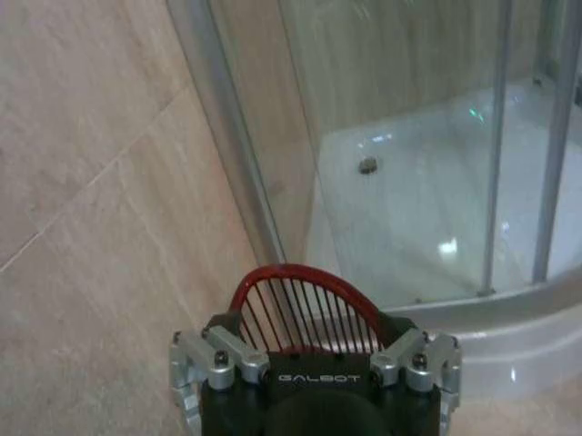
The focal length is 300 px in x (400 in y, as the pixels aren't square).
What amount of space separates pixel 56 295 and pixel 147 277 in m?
0.083

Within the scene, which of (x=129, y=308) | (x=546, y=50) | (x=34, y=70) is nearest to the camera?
(x=34, y=70)

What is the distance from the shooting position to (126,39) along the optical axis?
31.1cm

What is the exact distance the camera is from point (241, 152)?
45.4 cm

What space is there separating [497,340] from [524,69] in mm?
358

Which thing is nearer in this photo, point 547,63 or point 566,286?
point 547,63

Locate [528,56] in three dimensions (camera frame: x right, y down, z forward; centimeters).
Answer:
(29.6, -15.5, 36.8)

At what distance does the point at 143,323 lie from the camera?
1.009 feet

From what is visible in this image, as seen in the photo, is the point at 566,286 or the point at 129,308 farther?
the point at 566,286

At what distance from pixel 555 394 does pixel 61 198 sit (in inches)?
32.08

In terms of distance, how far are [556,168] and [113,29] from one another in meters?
0.591

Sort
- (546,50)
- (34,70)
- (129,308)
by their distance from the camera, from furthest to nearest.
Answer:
(546,50), (129,308), (34,70)

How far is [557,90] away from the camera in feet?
1.266

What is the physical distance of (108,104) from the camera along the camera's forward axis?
0.295 m

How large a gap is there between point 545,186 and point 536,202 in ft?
0.067

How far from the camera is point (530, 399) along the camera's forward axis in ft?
1.862

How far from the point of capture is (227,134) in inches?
16.94

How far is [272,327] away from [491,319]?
15.82 inches

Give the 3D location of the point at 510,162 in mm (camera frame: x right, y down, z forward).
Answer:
(316, -64, 425)

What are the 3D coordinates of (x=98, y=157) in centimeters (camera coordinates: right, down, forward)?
(-18.7, -4.6, 28.4)

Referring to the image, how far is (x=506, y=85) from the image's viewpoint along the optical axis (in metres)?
0.384

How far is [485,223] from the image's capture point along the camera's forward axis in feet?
1.547
